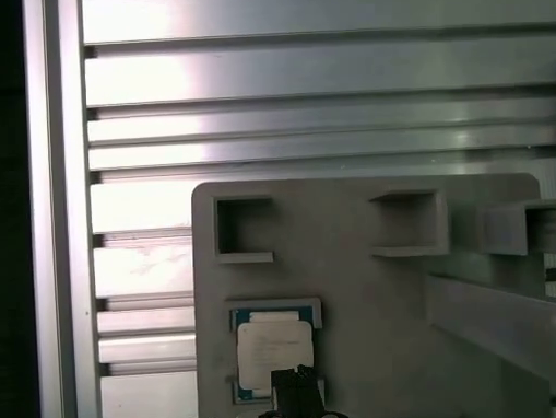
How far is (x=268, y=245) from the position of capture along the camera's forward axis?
26.6cm

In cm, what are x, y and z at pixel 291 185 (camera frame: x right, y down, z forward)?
(0.8, -1.4, 26.9)

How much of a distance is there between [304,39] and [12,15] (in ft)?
3.654

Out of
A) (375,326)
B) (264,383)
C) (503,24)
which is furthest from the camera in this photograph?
(503,24)

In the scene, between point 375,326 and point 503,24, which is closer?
point 375,326

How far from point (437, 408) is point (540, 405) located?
0.214 ft

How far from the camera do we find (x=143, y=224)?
26.9cm

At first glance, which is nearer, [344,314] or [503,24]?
[344,314]

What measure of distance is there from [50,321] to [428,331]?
0.766 ft

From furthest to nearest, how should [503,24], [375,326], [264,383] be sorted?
1. [503,24]
2. [375,326]
3. [264,383]

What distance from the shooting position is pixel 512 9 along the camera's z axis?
28.6 cm

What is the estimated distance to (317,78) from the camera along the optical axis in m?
0.279

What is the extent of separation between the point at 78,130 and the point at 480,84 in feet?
0.848

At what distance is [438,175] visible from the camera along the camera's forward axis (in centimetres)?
27.5

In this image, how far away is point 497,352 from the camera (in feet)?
0.635

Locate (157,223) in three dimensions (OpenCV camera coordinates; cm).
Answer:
(-7.5, 0.9, 26.9)

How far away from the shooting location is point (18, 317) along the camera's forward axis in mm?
1056

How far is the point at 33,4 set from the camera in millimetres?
272

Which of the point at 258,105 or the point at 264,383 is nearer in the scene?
the point at 264,383

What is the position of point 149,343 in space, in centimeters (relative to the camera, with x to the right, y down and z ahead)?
(-8.0, 8.3, 26.5)

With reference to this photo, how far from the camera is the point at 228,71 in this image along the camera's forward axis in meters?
0.276

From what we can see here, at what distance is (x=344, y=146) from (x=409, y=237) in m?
0.070
